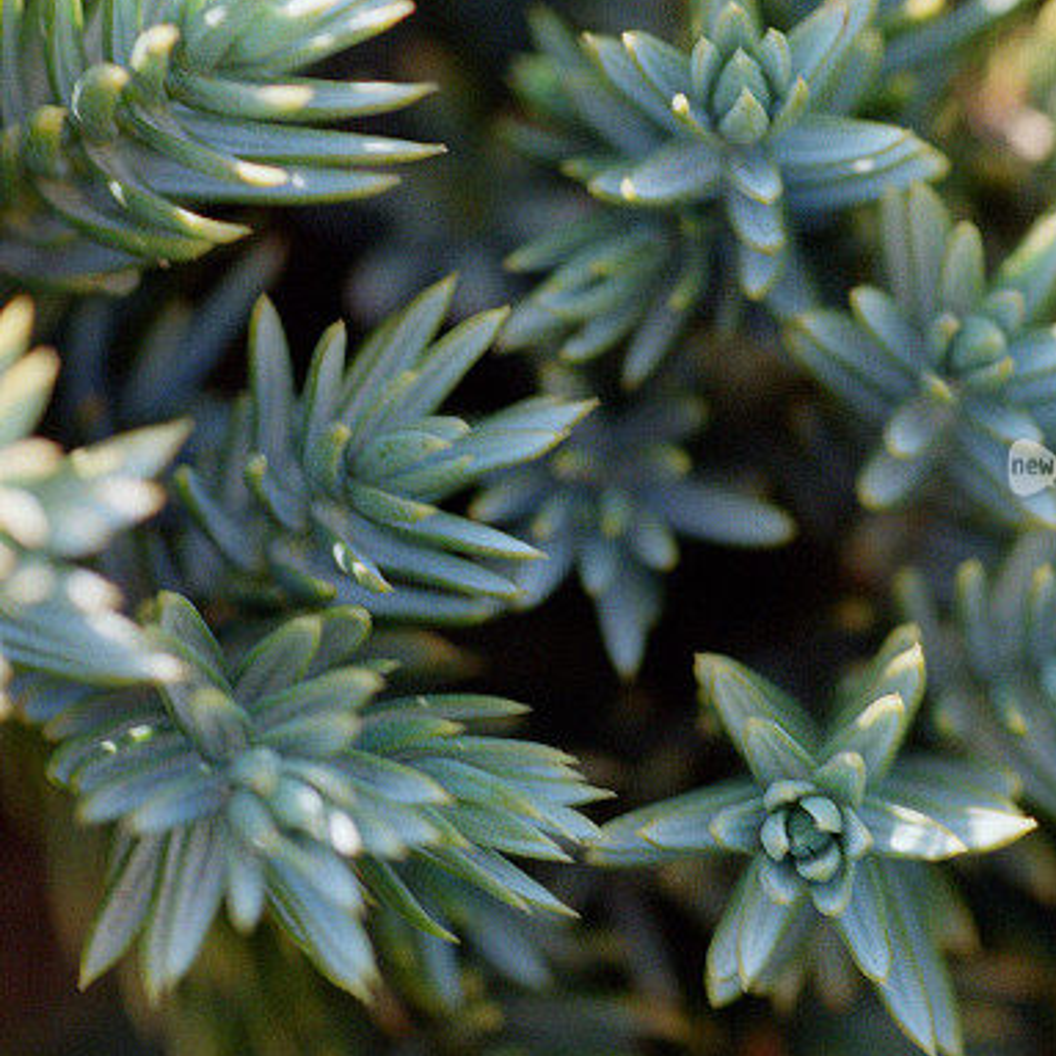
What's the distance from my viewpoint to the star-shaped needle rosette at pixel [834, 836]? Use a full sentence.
Measured from the camera, the star-shaped needle rosette at pixel [834, 836] is 77 mm away.

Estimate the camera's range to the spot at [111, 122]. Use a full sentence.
Along the camera's viewing axis, the spot at [111, 122] is 76 mm out.

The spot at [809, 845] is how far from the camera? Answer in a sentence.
The distance between the camera and the spot at [809, 845] comes out to 77 mm.

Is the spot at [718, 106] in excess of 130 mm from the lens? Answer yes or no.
no

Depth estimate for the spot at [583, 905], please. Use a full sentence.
In this image, the depth of the spot at [583, 905] is roughly 92 mm.

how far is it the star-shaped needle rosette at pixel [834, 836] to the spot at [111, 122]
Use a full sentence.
The star-shaped needle rosette at pixel [834, 836] and the spot at [111, 122] sit about 31 mm from each other.

